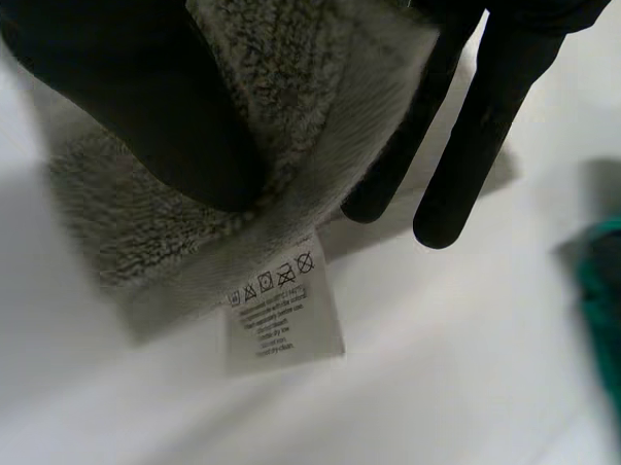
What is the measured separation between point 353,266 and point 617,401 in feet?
0.731

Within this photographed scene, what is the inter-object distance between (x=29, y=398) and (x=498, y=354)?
258 millimetres

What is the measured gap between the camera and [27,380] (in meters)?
0.179

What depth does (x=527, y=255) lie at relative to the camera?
0.893ft

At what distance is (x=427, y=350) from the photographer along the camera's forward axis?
0.241 m

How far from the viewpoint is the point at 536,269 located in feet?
0.897

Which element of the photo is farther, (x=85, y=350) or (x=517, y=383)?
(x=517, y=383)

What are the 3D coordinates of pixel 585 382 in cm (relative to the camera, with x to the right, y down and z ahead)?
(19.2, 10.5, 28.0)

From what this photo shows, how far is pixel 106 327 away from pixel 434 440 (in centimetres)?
19.5

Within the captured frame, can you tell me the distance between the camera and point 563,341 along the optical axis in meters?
0.276

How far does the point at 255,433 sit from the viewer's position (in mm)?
208

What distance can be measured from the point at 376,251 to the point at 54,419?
178mm

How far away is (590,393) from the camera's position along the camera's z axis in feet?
0.920

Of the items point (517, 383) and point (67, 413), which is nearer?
point (67, 413)

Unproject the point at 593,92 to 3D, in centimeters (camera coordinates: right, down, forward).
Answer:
(24.2, -12.0, 34.4)

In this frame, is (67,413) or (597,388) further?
(597,388)

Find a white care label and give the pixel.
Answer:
[284,316]

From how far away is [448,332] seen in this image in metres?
0.246
